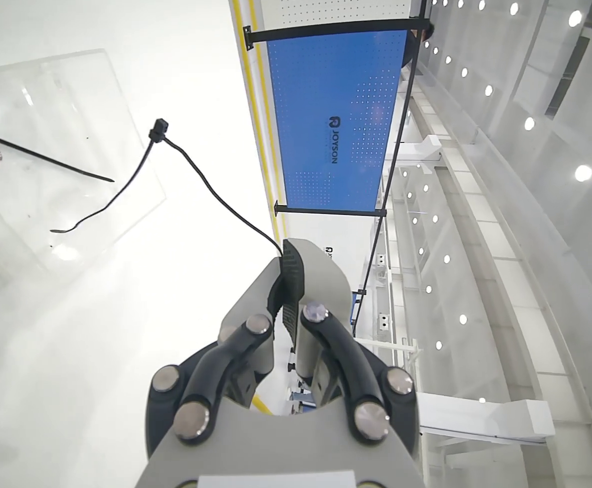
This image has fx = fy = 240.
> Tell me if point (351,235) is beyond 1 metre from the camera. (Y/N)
Y
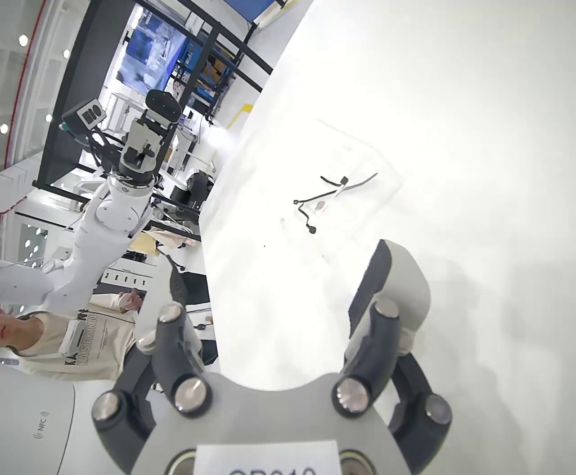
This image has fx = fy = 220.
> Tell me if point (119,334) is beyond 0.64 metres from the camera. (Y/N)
Y
